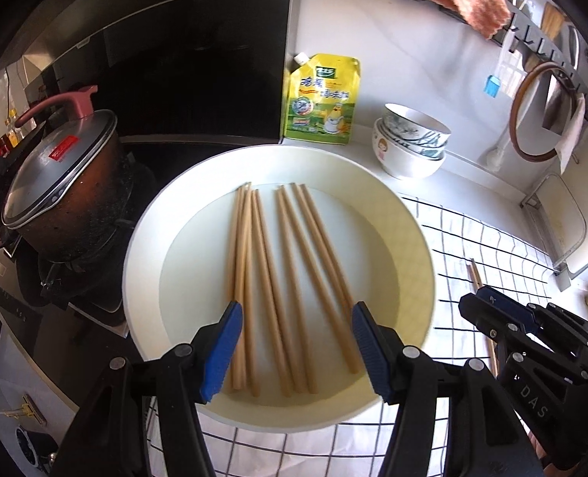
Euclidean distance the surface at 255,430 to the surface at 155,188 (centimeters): 30.0
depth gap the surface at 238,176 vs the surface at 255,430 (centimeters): 17.5
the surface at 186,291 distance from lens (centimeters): 21.8
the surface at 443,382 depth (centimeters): 5.8
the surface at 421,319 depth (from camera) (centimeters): 17.8
